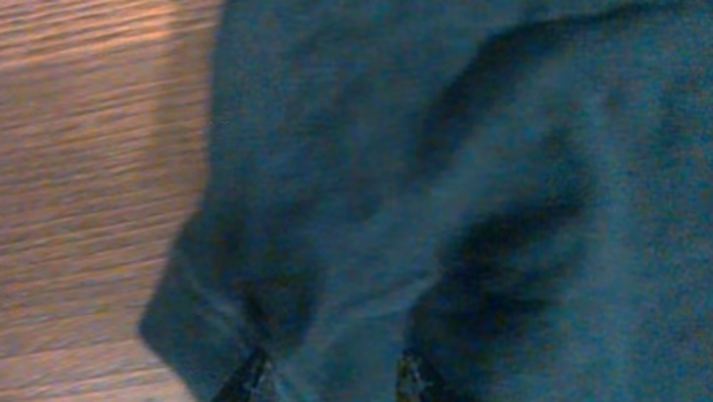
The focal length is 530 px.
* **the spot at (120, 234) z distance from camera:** 12.4 cm
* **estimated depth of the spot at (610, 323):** 12.7 cm
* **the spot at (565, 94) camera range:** 12.6 cm
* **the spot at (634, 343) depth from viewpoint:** 12.8 cm
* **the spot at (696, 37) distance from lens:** 12.7 cm
